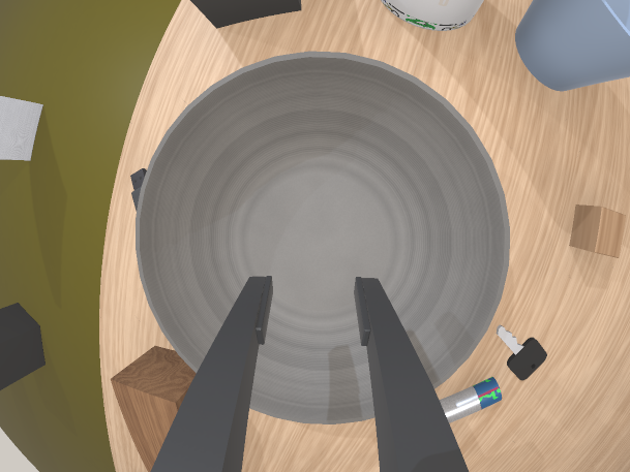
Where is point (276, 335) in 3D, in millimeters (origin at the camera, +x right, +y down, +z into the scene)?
(-22, 58, 164)

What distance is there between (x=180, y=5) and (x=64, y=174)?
1.256m

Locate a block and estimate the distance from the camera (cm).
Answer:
[598, 229], 11.4 cm

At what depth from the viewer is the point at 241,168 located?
0.154 meters

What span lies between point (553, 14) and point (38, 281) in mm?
1868

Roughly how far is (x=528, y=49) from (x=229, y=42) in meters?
0.186

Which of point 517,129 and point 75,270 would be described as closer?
point 517,129

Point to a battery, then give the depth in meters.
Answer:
[471, 400], 0.148 meters

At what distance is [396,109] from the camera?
12.3 cm

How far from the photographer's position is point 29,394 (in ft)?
4.246

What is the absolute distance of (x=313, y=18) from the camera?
146mm

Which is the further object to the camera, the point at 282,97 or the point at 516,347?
the point at 516,347

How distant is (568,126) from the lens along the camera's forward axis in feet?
0.432

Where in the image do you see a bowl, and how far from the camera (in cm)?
(319,219), 15.8 cm

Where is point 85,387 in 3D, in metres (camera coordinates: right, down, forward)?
(-1.232, 0.820, 1.095)

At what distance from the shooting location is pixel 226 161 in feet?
0.488

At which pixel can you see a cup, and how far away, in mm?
[565,46], 87 mm

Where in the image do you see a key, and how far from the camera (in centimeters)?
(522, 354), 15.1 centimeters

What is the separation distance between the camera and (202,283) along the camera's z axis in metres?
0.158

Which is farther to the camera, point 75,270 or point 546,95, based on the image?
point 75,270

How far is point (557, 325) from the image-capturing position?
149mm

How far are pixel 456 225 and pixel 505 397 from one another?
0.142 m
